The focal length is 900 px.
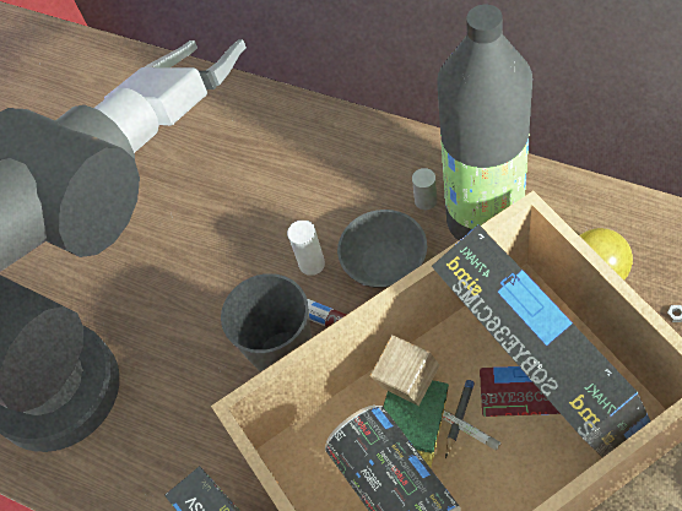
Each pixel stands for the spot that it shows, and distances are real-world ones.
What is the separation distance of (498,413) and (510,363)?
0.190 feet

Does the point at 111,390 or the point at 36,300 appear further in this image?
the point at 111,390

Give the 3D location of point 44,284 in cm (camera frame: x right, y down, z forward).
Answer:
(-34.9, 3.5, 107.3)

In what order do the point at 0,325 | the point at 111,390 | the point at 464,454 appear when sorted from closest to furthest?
the point at 0,325 → the point at 464,454 → the point at 111,390

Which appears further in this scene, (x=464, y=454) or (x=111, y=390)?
(x=111, y=390)

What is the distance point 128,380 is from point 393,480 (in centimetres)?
36.6

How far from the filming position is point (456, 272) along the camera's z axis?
31.99 inches

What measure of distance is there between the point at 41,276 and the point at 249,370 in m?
0.29

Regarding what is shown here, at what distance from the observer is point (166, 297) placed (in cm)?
104.1

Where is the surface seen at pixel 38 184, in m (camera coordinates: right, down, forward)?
(-0.267, -0.063, 0.806)

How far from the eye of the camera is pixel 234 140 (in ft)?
3.76

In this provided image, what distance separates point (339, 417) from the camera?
93.2 cm

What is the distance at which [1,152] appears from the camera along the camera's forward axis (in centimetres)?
82.4

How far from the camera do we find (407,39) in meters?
1.32

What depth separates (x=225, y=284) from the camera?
1039 millimetres

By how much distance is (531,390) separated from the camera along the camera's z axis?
3.006 ft

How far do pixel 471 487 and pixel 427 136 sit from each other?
1.443 feet
